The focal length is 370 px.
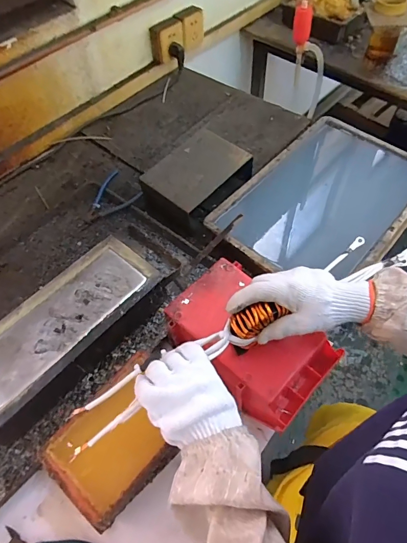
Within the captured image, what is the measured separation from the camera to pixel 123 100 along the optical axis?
105.2 centimetres

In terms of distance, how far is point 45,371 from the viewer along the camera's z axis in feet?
1.781

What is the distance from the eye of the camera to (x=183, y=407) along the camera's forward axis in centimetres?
37.2

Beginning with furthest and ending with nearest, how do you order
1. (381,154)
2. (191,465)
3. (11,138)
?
1. (11,138)
2. (381,154)
3. (191,465)

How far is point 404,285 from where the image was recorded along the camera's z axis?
0.406 m

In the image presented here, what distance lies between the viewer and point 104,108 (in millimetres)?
1025

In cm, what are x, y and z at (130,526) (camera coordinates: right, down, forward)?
(-10.0, 35.1, 49.9)

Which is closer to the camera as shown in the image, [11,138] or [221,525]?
[221,525]

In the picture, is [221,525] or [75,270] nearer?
[221,525]

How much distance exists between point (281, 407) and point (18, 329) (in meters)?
0.413

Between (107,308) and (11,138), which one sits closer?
(107,308)

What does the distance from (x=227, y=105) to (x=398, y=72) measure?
1.727ft

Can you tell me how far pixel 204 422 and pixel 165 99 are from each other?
95.8 centimetres

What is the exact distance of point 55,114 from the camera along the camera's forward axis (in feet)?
3.108

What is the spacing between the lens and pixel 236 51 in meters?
1.320

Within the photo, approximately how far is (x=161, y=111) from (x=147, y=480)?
0.907 metres

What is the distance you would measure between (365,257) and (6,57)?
83.2 cm

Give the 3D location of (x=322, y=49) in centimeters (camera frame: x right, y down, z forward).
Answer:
(38.5, -70.8, 118.3)

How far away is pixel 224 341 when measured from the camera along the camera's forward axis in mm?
457

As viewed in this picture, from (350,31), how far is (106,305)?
1181mm

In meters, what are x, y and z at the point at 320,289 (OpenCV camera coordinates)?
(0.137, 0.022, 0.423)

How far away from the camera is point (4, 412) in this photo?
51.0 centimetres

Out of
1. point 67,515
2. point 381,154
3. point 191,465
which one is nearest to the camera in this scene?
point 191,465
